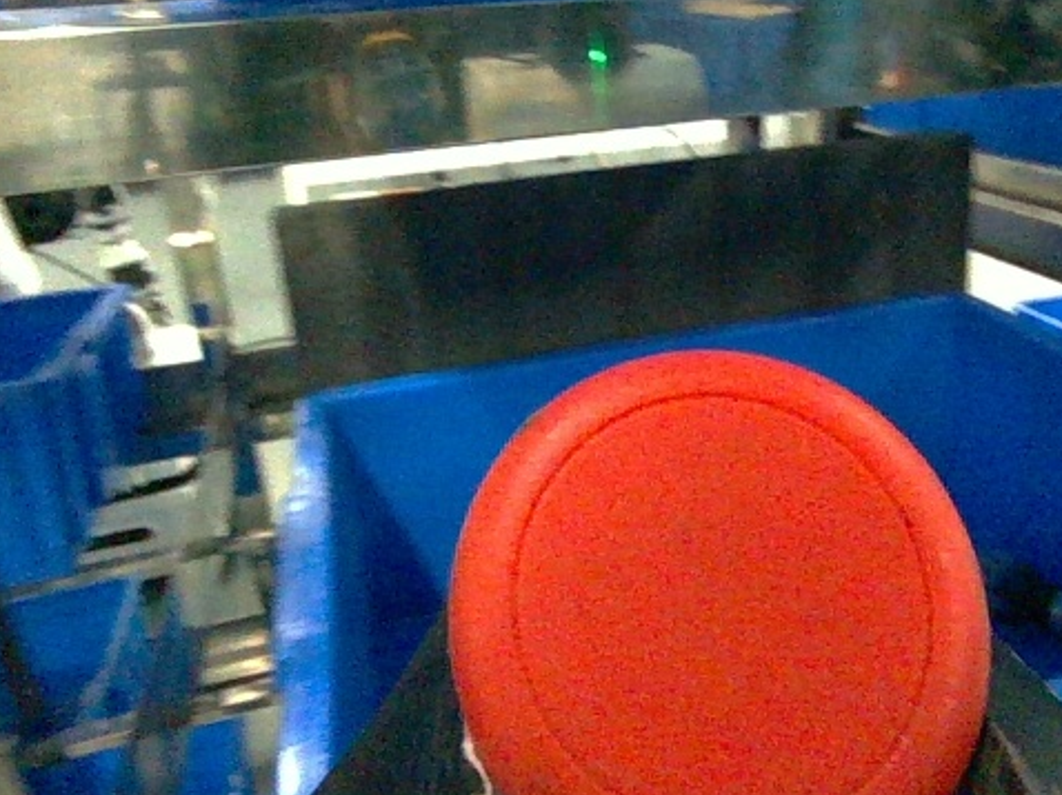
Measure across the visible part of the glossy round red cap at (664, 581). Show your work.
Physical span: about 4.0 cm
Opposite edges: (452, 581), (983, 581)
Apparent span = 983 - 452 = 531 px
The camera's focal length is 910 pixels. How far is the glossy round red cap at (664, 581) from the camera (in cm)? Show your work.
Distance from the camera = focal length * physical span / apparent span = 910 * 4.0 / 531 = 6.9 cm
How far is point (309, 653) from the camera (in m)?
0.322
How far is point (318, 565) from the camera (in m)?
0.372
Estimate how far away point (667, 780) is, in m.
0.061
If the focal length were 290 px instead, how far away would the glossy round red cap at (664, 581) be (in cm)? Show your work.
Distance from the camera = focal length * physical span / apparent span = 290 * 4.0 / 531 = 2.2 cm
